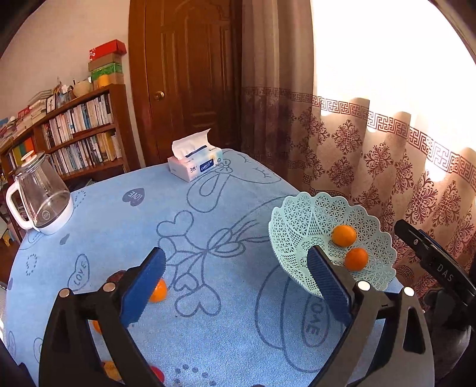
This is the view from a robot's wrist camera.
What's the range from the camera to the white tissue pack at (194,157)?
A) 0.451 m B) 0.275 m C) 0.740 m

A) 0.451 m

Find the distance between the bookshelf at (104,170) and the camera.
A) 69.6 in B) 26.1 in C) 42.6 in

C) 42.6 in

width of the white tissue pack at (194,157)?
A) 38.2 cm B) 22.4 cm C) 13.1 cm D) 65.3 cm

C) 13.1 cm

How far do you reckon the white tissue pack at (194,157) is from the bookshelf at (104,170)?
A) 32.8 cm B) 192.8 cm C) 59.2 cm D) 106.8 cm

D) 106.8 cm

